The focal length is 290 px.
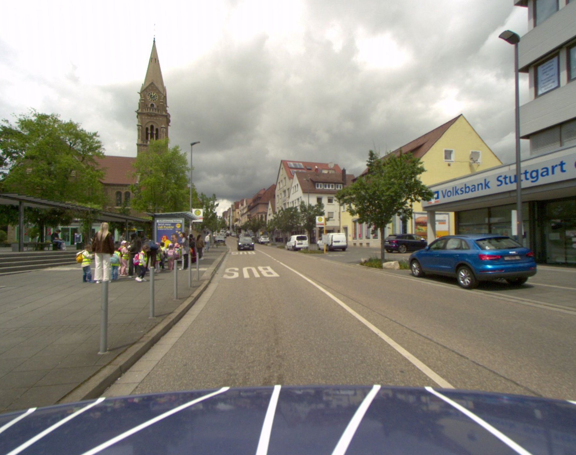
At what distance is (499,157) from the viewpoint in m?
30.0

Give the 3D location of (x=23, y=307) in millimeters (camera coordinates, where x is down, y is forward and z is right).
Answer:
(1766, 6203, -5832)

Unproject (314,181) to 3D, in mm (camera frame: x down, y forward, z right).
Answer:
(-7905, 51921, 4602)

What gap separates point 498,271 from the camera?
26.6 feet

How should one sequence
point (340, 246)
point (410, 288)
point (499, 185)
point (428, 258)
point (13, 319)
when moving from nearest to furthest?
point (13, 319), point (410, 288), point (428, 258), point (499, 185), point (340, 246)

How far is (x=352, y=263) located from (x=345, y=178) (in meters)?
37.6

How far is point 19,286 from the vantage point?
27.5 ft

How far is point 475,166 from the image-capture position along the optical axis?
96.4 ft

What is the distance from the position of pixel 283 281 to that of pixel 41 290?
7425 millimetres

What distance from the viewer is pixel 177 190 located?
150 feet

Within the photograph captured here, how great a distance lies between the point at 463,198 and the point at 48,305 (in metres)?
17.7

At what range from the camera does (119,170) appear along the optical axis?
6538cm

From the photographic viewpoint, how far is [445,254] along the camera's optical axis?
971 centimetres

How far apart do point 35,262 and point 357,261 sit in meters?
17.1

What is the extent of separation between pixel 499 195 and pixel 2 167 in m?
68.9

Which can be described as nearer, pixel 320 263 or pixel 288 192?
pixel 320 263

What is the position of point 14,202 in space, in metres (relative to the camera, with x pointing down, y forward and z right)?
(-1.11, 13.00, -12.49)

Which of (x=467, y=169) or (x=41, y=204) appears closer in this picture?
(x=41, y=204)

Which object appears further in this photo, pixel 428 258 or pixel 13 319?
pixel 428 258

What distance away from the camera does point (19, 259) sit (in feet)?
37.6

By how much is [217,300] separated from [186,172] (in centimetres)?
4676

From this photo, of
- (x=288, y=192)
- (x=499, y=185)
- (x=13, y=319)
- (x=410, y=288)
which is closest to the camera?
(x=13, y=319)

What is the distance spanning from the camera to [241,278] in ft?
39.9
